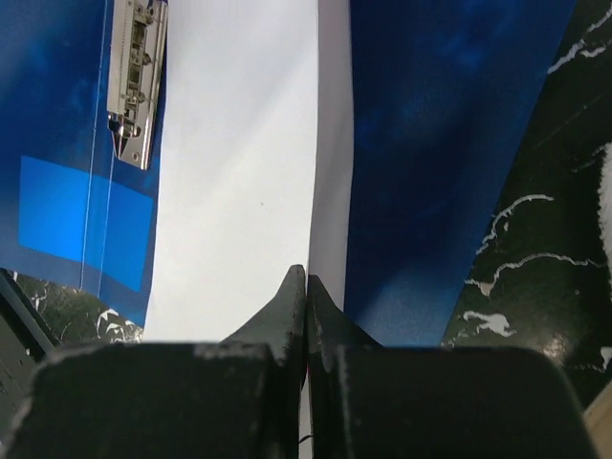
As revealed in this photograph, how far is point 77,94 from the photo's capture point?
0.258 meters

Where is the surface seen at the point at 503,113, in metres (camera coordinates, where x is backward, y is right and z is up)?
(-0.166, 0.086, 0.054)

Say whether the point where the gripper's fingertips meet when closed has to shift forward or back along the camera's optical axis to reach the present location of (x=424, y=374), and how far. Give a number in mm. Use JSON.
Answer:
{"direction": "back", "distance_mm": 117}

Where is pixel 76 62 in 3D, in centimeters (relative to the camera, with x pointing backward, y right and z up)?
(-25.4, -16.0, 11.7)

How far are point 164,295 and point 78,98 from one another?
5.93 inches

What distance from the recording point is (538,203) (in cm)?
16.7

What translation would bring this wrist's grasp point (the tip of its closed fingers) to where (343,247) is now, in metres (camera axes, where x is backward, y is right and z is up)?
(-0.053, 0.020, 0.012)

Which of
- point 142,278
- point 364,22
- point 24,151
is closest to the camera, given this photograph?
point 364,22

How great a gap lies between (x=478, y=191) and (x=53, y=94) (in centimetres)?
29.2

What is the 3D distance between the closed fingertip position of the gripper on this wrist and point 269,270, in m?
0.074

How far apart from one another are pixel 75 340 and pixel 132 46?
0.789 feet

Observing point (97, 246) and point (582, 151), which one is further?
point (97, 246)

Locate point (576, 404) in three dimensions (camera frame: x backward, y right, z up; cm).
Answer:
(-3.2, 2.3, -1.5)

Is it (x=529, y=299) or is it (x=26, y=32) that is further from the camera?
(x=26, y=32)

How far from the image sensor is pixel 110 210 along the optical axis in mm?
265

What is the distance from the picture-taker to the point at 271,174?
0.209m

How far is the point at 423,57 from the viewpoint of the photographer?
0.173 meters

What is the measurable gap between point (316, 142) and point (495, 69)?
87mm

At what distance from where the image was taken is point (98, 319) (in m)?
0.294

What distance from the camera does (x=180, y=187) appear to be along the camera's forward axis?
23.7cm

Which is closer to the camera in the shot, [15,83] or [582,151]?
[582,151]

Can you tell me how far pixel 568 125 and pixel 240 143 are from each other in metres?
0.160

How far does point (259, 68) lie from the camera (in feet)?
0.657

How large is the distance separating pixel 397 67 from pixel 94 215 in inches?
9.08

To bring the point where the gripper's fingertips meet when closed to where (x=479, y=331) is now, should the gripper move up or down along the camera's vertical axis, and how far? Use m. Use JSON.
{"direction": "down", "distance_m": 0.030}

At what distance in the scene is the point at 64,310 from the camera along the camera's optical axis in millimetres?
309

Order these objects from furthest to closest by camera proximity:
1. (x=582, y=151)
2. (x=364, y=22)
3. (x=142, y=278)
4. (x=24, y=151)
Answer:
1. (x=24, y=151)
2. (x=142, y=278)
3. (x=364, y=22)
4. (x=582, y=151)
